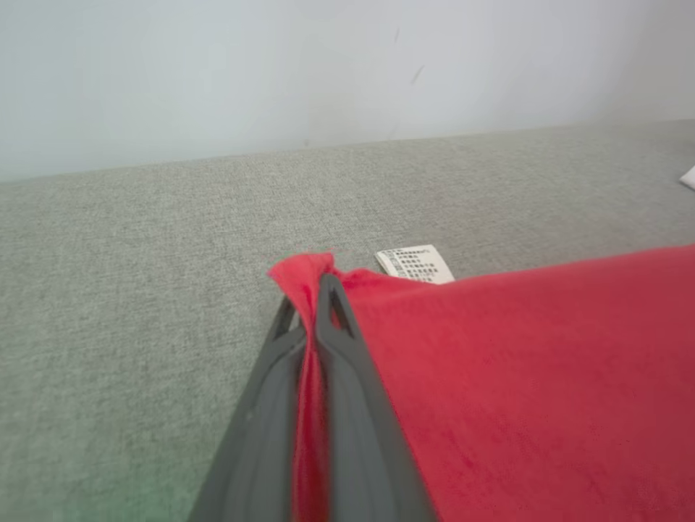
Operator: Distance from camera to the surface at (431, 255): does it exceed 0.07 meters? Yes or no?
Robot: yes
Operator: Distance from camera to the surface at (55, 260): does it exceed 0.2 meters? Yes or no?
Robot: no
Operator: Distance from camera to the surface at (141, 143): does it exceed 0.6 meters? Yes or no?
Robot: no
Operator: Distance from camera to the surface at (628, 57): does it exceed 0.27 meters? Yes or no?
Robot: yes
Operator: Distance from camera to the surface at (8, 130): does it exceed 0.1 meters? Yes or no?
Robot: yes
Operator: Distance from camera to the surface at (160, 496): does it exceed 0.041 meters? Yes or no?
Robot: yes
